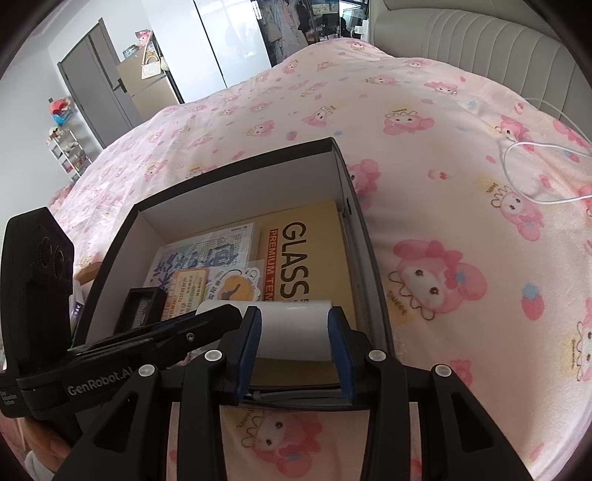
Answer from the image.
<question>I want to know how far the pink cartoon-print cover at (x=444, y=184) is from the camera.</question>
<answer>20.8 cm.</answer>
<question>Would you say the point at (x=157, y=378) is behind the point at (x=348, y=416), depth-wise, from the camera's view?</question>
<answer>No.</answer>
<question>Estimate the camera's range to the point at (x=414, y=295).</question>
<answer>16.9 cm.</answer>
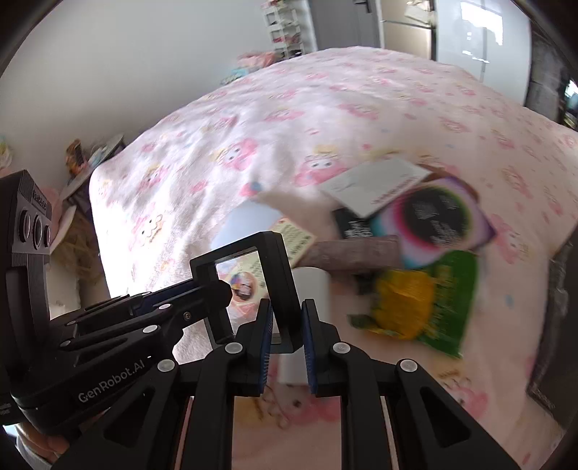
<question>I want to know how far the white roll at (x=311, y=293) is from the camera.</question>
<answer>18.6 cm.</answer>
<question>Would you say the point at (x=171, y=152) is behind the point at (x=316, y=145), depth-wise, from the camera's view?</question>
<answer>Yes.</answer>
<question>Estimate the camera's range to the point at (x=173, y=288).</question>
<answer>13.6 cm.</answer>
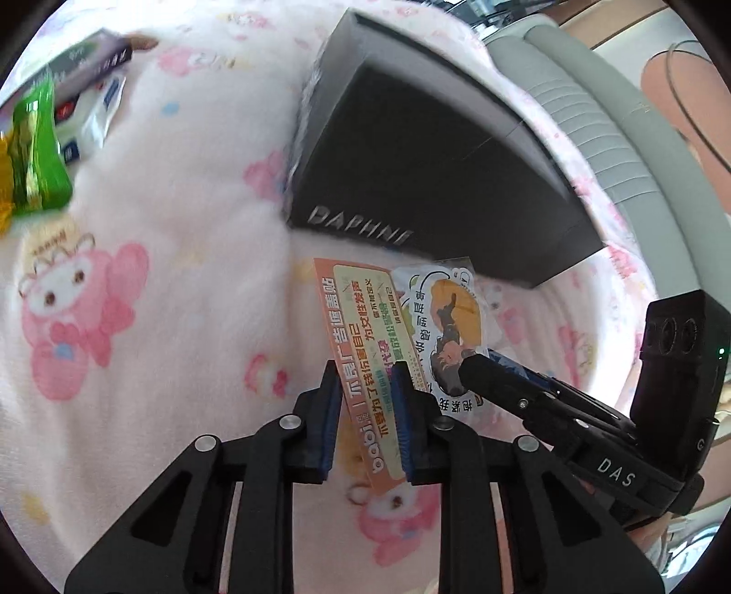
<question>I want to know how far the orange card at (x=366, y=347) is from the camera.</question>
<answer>13.3 cm.</answer>
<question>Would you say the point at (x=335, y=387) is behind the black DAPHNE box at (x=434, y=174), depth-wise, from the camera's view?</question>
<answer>No.</answer>
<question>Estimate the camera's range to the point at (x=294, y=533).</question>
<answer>9.5 cm.</answer>
